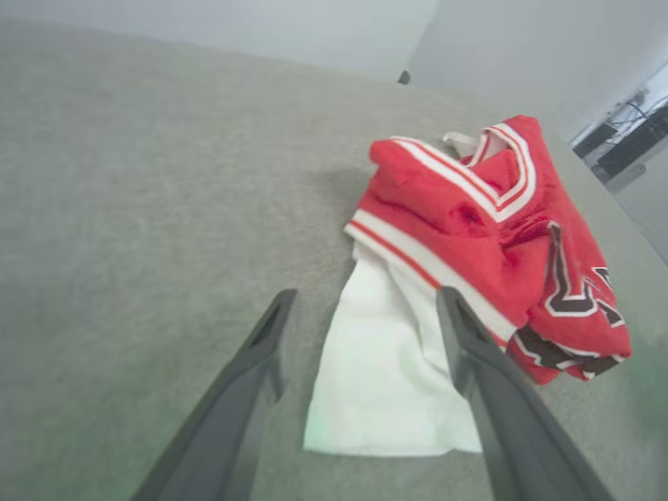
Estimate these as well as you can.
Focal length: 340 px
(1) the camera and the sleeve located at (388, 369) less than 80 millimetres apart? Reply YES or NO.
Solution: NO
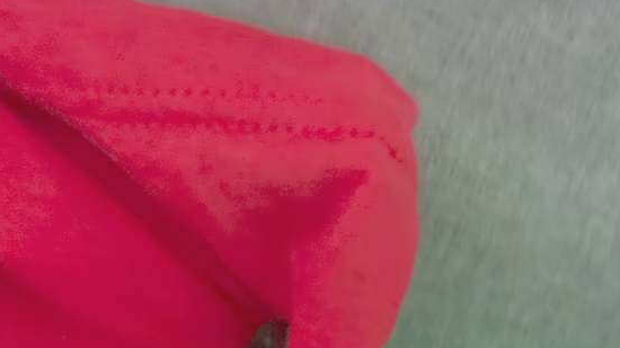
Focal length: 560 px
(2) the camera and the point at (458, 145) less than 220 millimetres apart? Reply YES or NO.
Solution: YES
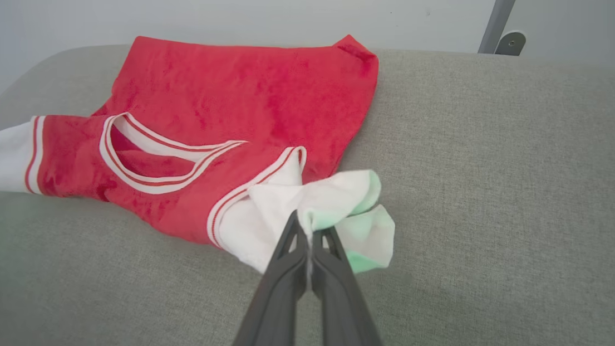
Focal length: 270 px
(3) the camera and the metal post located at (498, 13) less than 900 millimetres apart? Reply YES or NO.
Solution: YES
